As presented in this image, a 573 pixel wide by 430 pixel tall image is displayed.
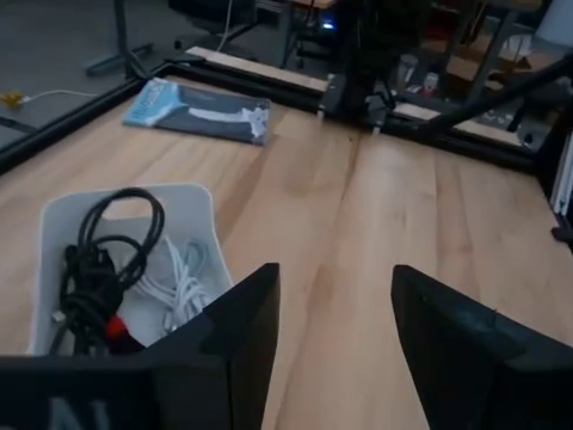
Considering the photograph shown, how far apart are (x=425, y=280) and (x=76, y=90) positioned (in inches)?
107.85

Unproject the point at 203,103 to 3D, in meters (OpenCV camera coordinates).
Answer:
(-0.145, -0.197, 0.692)

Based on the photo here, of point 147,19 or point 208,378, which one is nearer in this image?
point 208,378

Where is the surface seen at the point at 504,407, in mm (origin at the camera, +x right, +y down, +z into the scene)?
(33, 30, 57)

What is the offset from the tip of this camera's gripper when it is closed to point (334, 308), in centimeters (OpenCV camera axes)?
(3.5, 7.7, 28.8)

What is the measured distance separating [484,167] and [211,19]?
273.1 centimetres

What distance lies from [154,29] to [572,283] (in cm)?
339.0

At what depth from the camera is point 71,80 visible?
8.071 feet

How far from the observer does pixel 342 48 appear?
0.66 metres

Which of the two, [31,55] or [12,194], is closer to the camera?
[12,194]

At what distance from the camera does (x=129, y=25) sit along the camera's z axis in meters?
3.10

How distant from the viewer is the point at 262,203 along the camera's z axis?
1.677ft

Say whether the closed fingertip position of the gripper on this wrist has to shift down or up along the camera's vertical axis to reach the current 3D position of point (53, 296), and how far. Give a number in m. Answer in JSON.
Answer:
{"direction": "down", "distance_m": 0.042}

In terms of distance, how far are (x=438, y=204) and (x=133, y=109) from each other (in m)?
0.51

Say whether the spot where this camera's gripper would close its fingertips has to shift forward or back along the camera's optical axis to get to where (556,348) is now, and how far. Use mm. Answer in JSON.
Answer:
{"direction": "back", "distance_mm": 48}

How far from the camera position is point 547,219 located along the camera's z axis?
0.60 metres

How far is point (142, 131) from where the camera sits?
596 millimetres

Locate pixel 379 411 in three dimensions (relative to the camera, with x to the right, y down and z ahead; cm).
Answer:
(7.9, 16.6, 32.1)

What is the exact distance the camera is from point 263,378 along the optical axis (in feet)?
0.29

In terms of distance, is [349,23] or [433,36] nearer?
[349,23]

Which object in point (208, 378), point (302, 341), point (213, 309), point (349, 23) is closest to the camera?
point (208, 378)

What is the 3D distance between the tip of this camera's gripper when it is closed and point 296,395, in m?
0.25

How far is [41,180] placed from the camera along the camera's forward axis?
47.1cm

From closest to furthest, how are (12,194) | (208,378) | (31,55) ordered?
(208,378) → (12,194) → (31,55)

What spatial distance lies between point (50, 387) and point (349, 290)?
40.0 centimetres

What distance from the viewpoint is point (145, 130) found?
60.0 cm

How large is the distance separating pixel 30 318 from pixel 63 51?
9.927 feet
